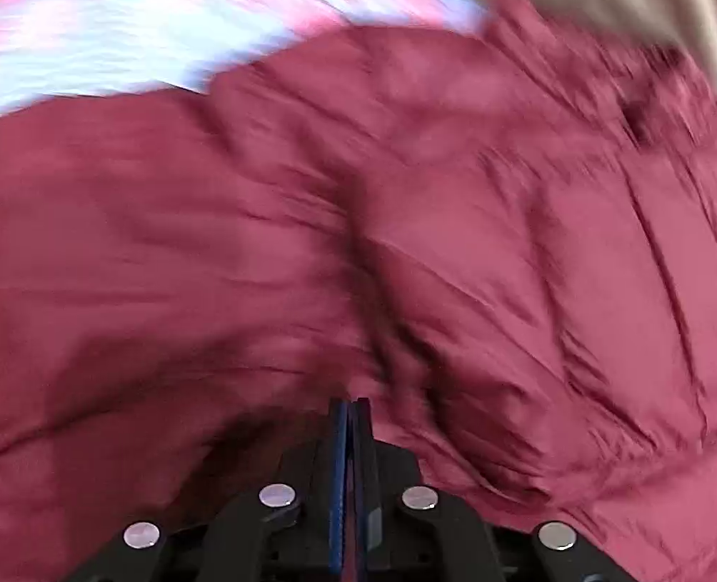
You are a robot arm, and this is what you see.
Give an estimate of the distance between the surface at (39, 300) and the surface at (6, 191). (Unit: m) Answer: 0.046
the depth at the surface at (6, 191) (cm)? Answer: 11.2
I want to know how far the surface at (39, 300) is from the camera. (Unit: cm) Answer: 10.4
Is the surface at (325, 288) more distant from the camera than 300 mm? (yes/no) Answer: no
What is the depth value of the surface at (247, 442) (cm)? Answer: 11.5
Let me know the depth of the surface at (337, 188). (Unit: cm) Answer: 15.8
